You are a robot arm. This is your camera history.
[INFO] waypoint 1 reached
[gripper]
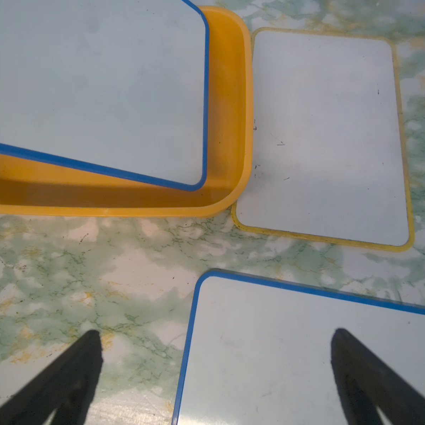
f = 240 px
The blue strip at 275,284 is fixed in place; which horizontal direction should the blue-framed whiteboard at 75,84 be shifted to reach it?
right
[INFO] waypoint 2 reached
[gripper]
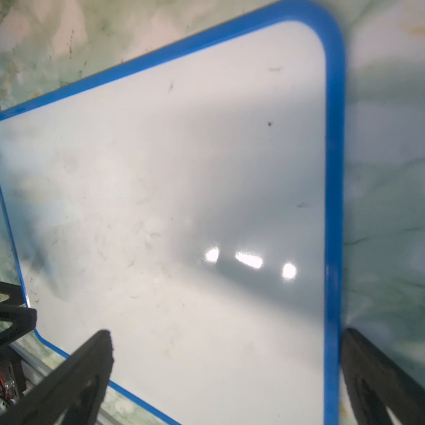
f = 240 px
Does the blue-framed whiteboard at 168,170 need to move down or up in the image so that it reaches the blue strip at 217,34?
up
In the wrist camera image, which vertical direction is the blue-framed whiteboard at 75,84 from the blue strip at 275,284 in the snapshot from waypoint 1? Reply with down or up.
up
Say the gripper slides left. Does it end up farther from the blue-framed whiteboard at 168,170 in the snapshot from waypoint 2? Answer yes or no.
no
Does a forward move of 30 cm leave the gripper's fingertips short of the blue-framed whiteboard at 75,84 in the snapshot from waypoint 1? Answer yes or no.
no
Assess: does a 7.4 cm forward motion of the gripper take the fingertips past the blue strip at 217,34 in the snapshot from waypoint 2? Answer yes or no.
yes
